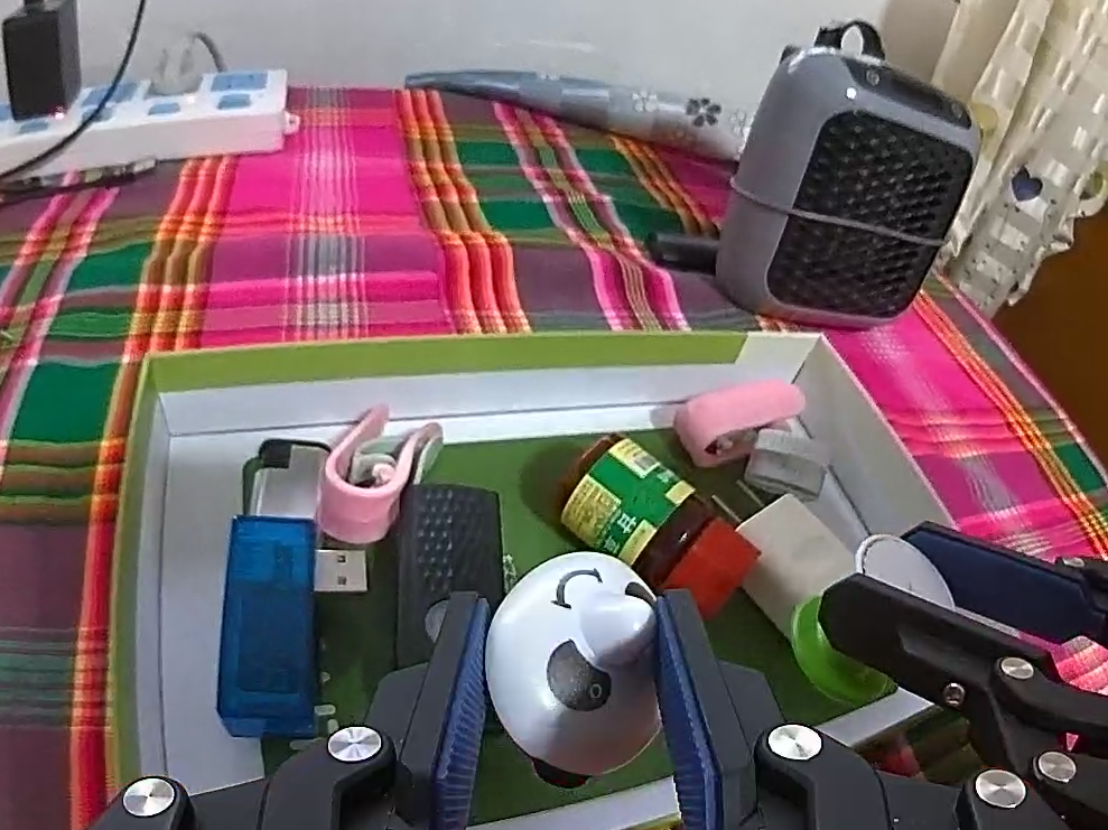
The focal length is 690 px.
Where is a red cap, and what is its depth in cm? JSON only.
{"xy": [715, 568], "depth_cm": 17.9}
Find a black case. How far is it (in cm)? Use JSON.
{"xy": [447, 558], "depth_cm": 16.5}
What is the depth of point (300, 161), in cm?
33.1
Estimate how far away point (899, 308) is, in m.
0.317
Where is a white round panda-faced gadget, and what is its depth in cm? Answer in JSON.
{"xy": [582, 681], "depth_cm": 10.8}
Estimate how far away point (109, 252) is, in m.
0.248
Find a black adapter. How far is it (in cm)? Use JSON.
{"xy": [43, 58], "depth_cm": 25.2}
